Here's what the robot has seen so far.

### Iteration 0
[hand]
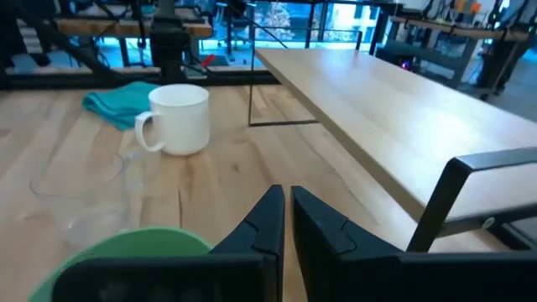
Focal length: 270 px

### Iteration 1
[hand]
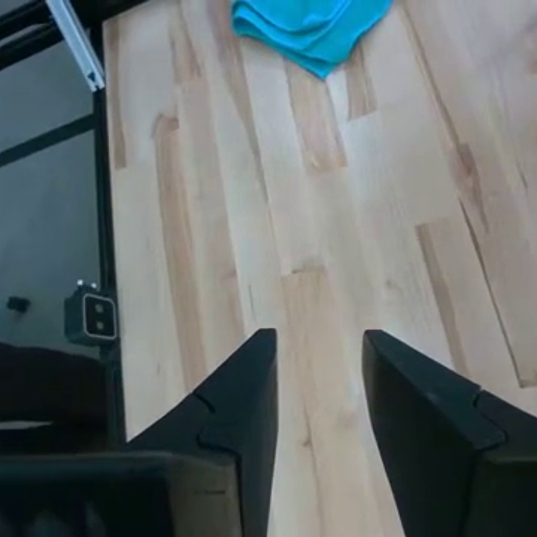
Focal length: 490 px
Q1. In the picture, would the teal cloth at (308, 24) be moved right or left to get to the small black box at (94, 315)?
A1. left

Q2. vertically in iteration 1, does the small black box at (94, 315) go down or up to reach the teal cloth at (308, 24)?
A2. up

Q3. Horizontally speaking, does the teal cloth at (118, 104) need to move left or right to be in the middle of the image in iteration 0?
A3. right

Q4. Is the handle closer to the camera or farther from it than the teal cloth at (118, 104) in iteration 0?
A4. closer

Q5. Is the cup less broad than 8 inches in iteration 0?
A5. yes

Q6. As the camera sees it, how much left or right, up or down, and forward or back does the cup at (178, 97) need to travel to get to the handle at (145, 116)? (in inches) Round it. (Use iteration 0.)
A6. left: 1 inch, then down: 1 inch, then back: 2 inches

